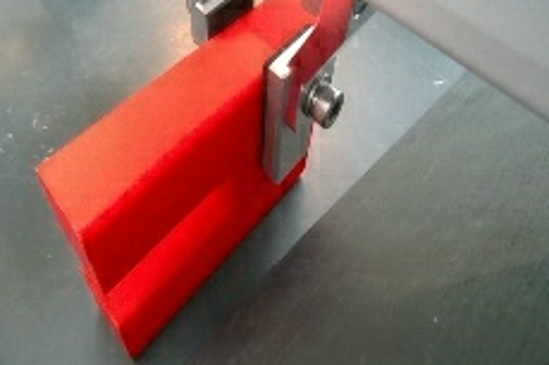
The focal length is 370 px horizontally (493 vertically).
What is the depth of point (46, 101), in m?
0.202
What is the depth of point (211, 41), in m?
0.137
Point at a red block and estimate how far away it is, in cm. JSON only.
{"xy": [158, 192], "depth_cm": 11.1}
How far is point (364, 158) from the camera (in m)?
0.188
